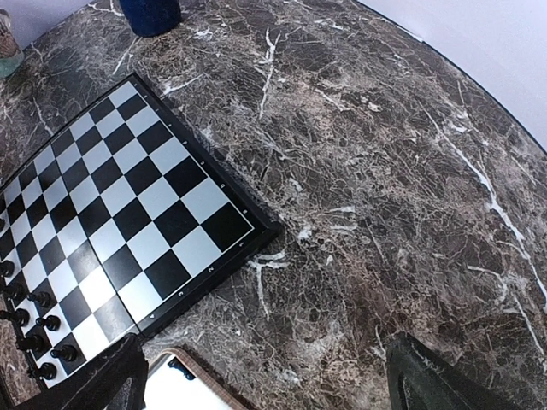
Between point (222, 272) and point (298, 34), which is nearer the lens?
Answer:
point (222, 272)
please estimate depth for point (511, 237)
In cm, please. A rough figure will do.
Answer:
23
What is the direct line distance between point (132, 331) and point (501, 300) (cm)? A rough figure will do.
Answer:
34
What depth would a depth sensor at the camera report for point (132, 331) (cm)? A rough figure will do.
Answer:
21
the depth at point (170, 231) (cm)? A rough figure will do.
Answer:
24
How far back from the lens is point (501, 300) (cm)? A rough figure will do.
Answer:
21
